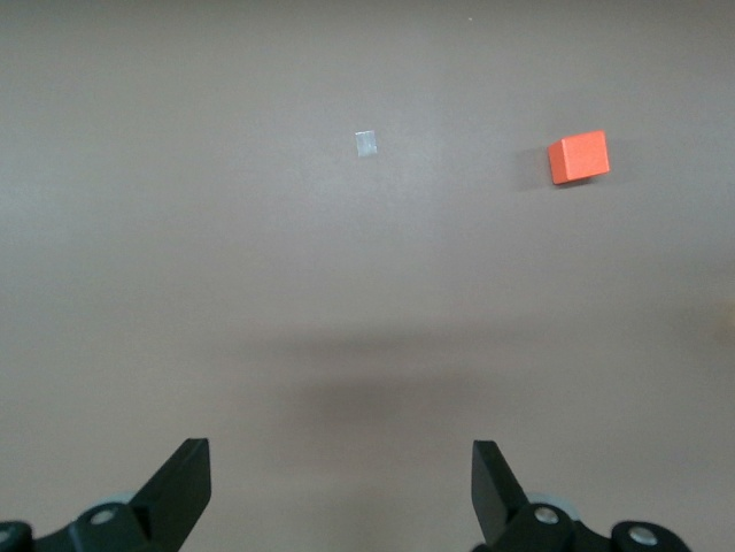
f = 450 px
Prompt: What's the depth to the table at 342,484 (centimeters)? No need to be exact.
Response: 61 cm.

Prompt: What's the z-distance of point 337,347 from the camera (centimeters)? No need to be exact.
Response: 59 cm.

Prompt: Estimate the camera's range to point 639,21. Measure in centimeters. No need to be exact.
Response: 54 cm.

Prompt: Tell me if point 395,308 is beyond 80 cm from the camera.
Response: No.

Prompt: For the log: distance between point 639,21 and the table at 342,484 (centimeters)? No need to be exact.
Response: 70 cm.

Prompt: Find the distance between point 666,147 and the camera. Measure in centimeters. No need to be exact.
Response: 55 cm.

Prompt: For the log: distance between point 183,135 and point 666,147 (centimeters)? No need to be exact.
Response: 61 cm.

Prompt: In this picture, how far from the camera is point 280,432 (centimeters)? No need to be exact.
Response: 61 cm.

